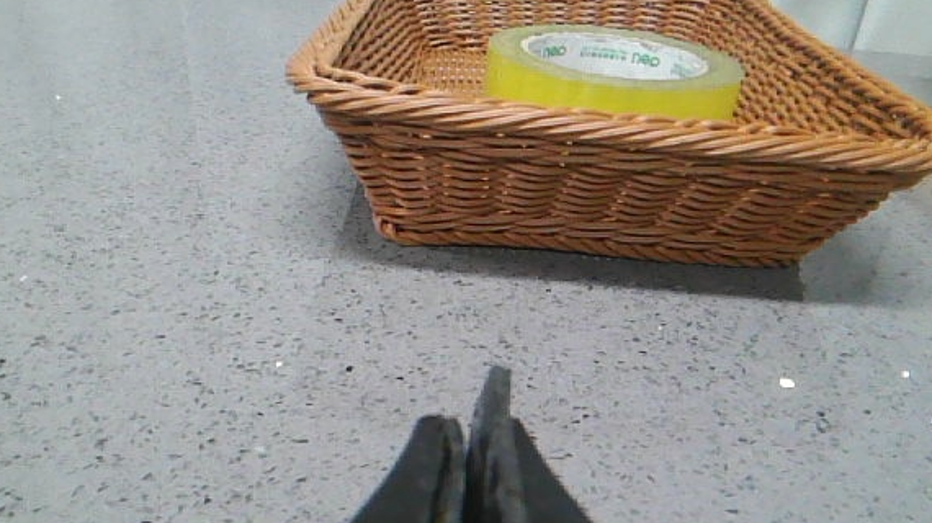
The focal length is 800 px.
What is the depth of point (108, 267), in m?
0.281
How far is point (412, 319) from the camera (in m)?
0.269
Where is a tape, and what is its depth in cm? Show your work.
Position in the image: (532, 74)
Edges: (488, 58), (739, 82)
Size in the image = sqrt((739 - 488)**2 + (82 - 58)**2) = 252 px
Real size ~ 10.2 cm
Depth = focal length * real size / size in the image = 800 * 10.2 / 252 = 32.4 cm
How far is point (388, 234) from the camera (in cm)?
31.3
